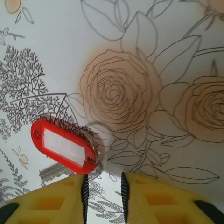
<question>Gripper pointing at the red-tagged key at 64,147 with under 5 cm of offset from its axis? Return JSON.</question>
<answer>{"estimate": true}</answer>
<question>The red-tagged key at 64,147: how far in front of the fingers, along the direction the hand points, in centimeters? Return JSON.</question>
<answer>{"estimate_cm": 2}</answer>
